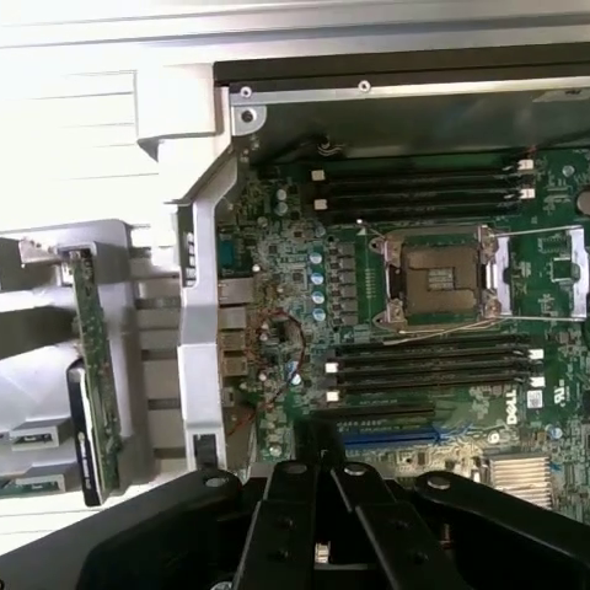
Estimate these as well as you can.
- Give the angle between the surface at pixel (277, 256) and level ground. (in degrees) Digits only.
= 0
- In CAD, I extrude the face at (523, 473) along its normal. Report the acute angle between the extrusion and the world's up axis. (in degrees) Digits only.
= 6
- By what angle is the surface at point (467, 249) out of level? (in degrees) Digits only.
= 4
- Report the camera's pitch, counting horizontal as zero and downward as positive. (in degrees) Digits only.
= 88
